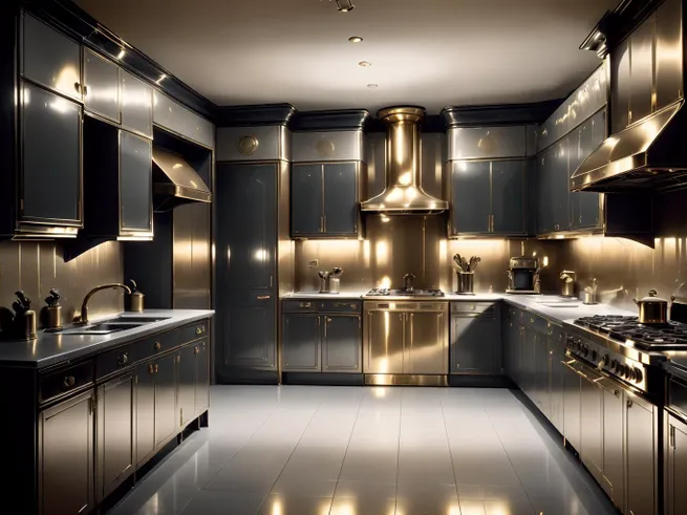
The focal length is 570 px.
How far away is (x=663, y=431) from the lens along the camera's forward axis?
2319 millimetres

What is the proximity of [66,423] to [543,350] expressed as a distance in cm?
326

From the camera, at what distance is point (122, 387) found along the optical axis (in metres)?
3.15

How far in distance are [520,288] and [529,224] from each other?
0.69 m

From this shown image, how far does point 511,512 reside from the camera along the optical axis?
9.73 ft

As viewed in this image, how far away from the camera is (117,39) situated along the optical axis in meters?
3.70

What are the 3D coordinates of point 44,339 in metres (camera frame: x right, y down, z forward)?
(-1.61, 0.44, 3.06)

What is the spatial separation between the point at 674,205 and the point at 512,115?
101 inches

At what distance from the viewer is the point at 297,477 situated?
3.44 meters

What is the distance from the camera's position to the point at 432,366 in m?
5.81

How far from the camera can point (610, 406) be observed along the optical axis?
2.88 metres

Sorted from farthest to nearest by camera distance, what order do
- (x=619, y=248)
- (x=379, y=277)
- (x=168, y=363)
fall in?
(x=379, y=277)
(x=619, y=248)
(x=168, y=363)

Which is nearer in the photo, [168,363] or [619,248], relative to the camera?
[168,363]

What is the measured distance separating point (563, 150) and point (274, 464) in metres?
3.44

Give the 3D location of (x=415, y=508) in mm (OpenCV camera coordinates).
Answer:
(384, 1330, 3017)

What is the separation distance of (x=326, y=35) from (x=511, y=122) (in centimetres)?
275

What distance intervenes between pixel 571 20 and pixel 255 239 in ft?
11.7

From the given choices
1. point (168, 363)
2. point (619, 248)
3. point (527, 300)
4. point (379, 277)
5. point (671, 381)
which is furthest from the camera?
point (379, 277)

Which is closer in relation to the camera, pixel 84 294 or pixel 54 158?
pixel 54 158

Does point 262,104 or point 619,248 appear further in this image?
point 262,104

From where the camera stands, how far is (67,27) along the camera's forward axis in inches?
128

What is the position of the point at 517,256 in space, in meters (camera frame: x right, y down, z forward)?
(1.93, -0.01, 6.29)

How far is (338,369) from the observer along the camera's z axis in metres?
5.90
